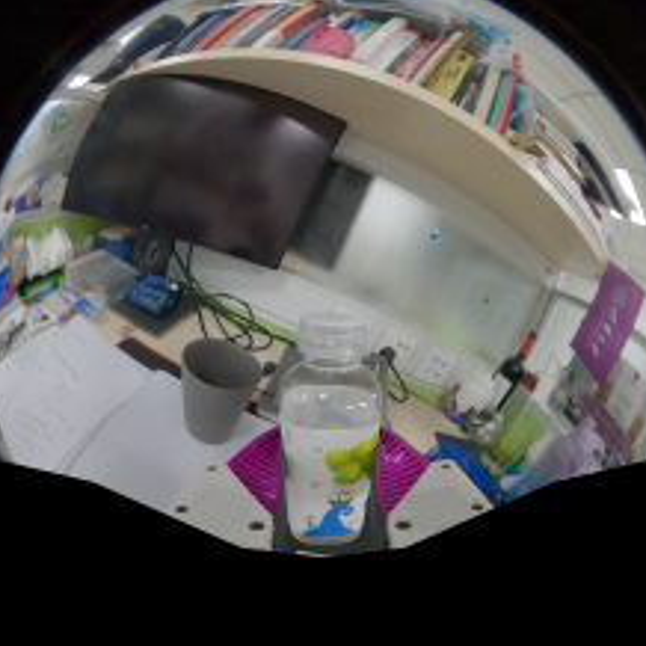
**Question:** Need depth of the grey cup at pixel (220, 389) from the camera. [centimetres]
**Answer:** 20.7 centimetres

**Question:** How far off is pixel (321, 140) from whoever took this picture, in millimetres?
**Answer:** 375 millimetres

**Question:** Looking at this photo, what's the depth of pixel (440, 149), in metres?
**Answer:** 0.312 metres

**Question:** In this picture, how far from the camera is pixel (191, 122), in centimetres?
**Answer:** 29.7 centimetres

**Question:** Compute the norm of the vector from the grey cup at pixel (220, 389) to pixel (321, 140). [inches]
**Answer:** 16.7 inches

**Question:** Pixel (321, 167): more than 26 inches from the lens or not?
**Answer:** No

